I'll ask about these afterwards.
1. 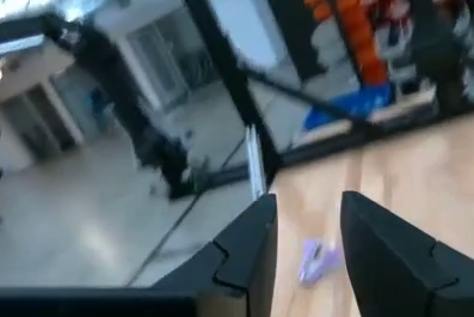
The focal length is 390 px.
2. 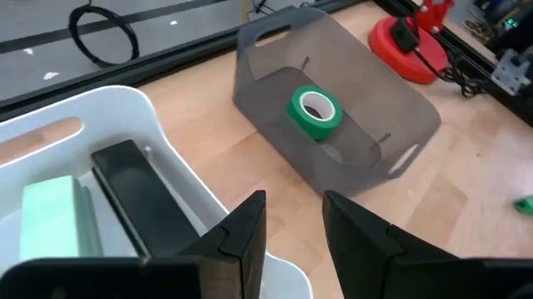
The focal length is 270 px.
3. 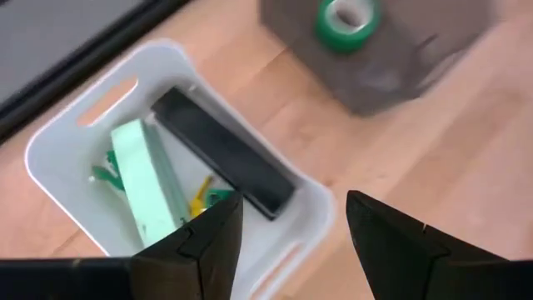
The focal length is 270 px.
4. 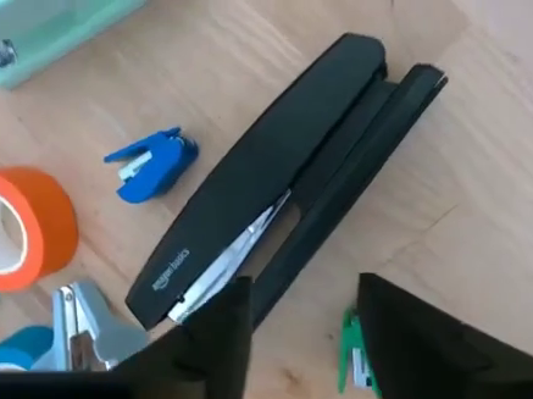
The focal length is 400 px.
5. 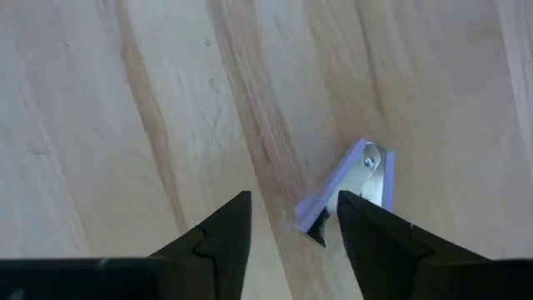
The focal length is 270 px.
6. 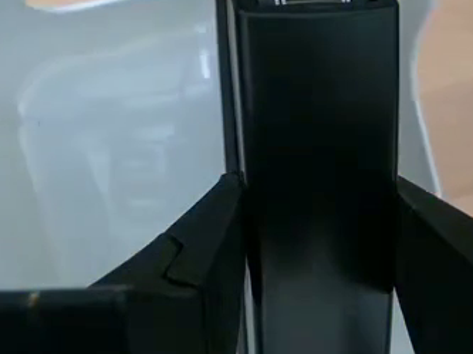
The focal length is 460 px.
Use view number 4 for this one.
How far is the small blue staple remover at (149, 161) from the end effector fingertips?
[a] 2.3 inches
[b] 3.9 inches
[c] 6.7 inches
b
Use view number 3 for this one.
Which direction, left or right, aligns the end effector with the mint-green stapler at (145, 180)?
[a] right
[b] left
b
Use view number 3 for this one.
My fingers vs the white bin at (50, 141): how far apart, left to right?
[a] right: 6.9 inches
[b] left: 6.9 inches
b
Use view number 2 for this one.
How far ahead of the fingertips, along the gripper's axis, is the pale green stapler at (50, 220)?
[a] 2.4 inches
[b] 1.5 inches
b
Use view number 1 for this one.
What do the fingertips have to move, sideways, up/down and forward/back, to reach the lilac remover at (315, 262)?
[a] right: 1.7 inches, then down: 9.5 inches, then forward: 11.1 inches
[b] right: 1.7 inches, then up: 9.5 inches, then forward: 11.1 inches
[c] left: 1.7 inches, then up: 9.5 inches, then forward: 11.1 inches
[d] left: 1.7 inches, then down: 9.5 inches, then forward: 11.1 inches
a
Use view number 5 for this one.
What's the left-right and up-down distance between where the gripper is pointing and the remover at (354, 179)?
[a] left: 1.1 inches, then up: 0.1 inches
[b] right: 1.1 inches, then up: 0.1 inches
b
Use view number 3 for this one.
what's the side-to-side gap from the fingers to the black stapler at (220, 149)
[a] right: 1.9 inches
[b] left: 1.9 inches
b
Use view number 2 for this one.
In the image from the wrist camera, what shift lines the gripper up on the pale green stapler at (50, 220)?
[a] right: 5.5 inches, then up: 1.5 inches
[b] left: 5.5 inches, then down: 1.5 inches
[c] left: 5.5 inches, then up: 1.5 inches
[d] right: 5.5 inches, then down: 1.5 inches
b
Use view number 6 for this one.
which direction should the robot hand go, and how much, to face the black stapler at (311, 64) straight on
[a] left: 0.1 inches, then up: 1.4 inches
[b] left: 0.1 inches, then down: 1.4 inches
a
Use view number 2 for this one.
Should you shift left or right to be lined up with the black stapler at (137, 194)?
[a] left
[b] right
a
